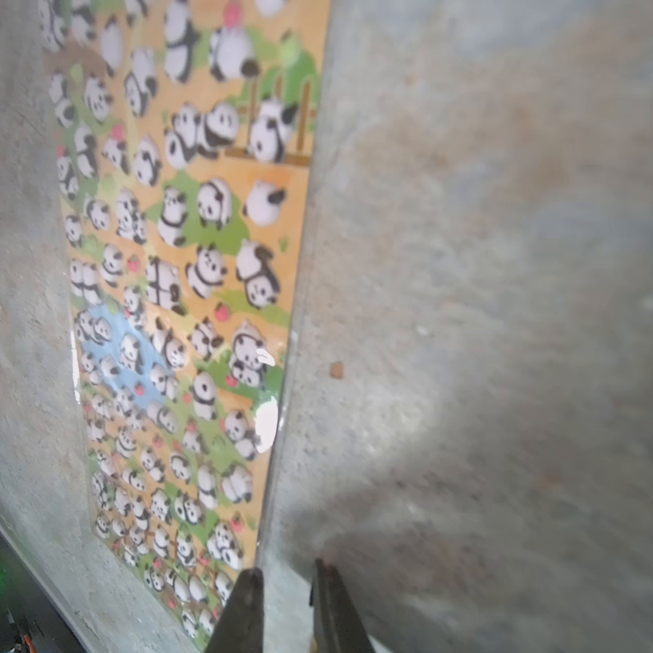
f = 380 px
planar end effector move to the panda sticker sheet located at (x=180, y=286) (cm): 2.8 left; 6.0 up
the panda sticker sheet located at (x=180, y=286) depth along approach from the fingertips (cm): 3.5
